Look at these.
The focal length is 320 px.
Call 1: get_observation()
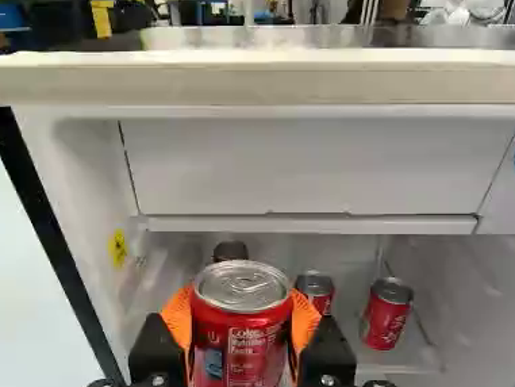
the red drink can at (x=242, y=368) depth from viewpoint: 0.165 m
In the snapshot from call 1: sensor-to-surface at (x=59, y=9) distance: 3.667 m
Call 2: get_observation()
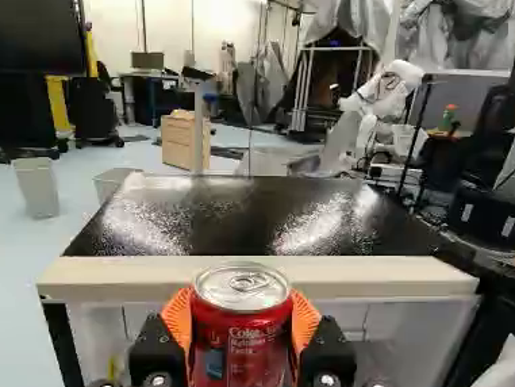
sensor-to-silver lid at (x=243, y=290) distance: 0.182 m
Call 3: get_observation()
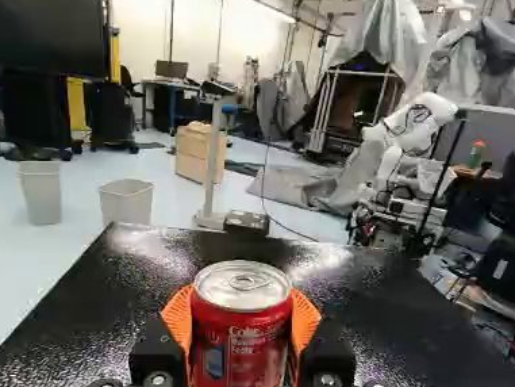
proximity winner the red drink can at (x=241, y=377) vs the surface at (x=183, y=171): the red drink can at (x=241, y=377)
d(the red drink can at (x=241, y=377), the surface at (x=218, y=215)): 2.561 m
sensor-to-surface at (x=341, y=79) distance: 5.201 m
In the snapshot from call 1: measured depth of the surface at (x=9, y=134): 0.199 m
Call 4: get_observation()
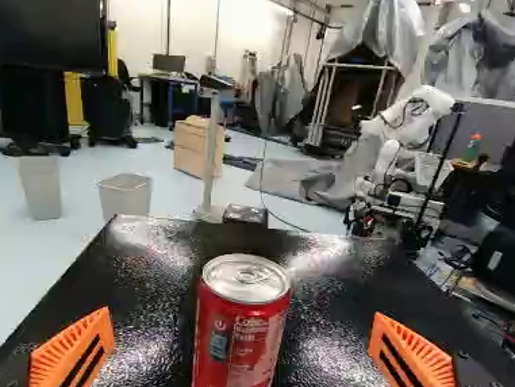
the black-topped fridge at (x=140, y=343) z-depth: 0.265 m
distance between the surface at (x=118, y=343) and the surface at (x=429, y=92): 2.024 m
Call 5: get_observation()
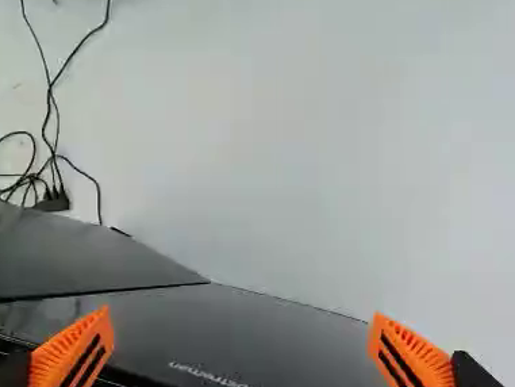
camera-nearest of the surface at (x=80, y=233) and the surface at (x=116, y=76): the surface at (x=80, y=233)
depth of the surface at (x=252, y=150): 1.053 m
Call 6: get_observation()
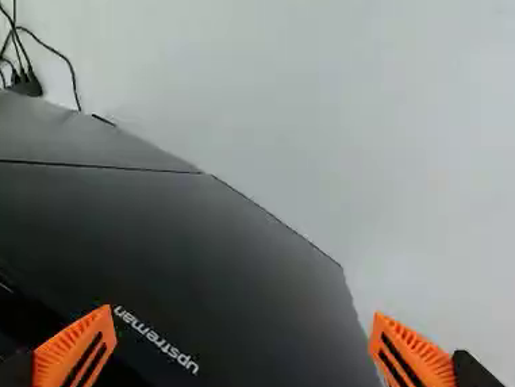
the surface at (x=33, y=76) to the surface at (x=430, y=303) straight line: 1.355 m
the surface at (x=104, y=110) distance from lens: 1.014 m
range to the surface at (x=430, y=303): 0.854 m
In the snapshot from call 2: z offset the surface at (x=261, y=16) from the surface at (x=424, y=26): 5.446 m
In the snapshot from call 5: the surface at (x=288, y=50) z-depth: 1.117 m
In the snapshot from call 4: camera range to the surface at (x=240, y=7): 7.891 m
